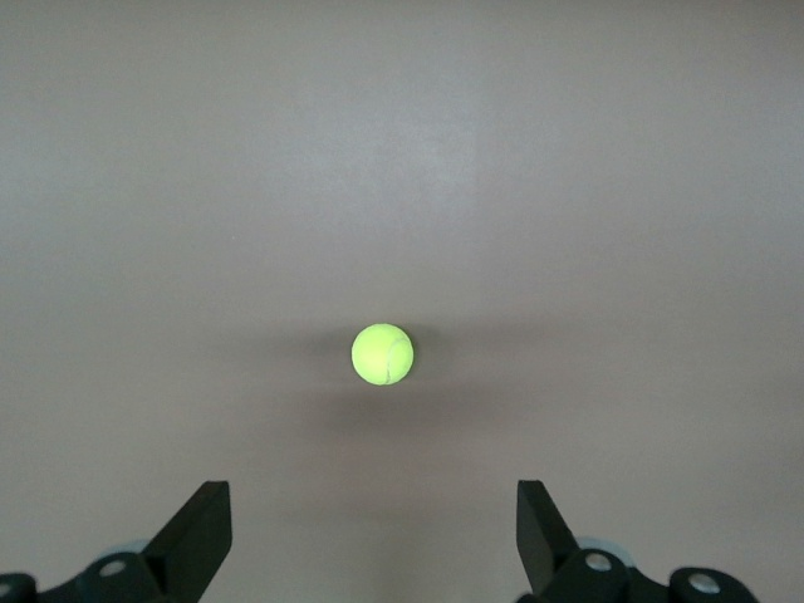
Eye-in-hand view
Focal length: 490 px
[INFO] fingertips → the yellow-green tennis ball at (x=381, y=348): 12.4 in
